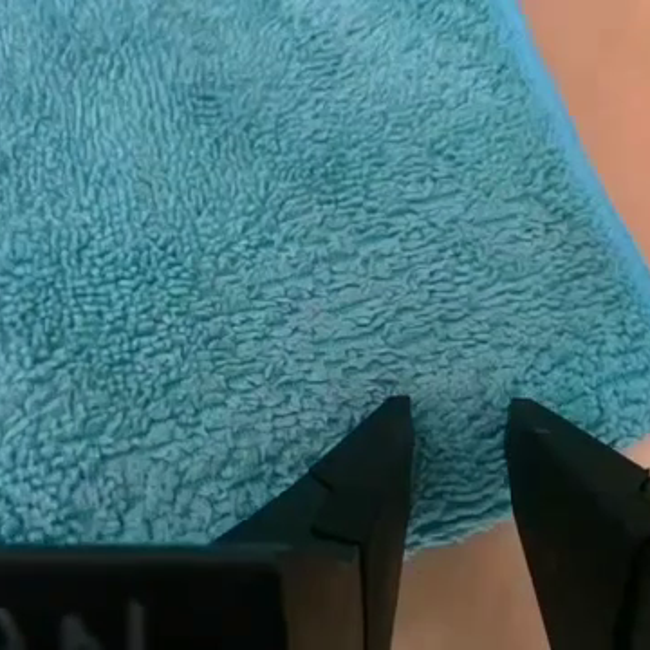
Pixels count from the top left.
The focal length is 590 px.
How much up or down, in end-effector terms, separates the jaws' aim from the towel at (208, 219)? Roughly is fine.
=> The TCP, moving up or down in the tool frame to center on the towel at (208, 219), needs to go 4cm up.
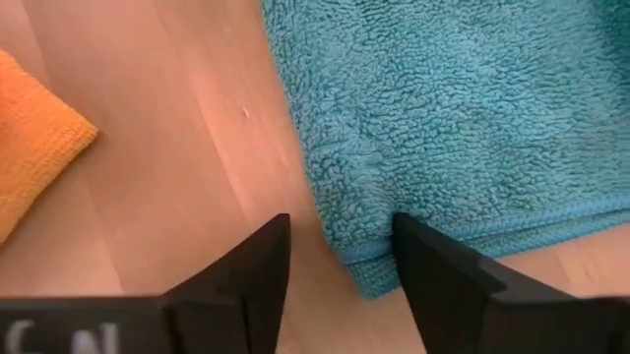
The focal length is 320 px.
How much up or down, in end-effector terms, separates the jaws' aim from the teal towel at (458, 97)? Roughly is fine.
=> The TCP, moving up or down in the tool frame to center on the teal towel at (458, 97), needs to go 4cm up.
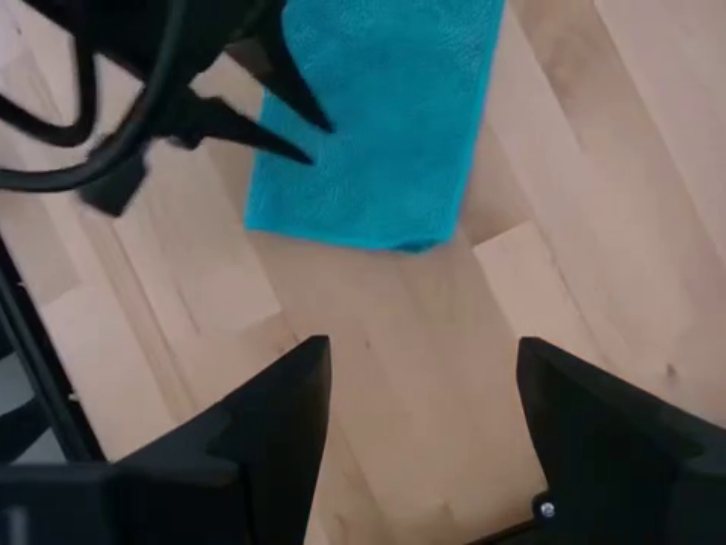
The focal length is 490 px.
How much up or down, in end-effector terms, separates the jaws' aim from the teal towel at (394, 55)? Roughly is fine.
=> The TCP, moving up or down in the tool frame to center on the teal towel at (394, 55), needs to go 8cm up.
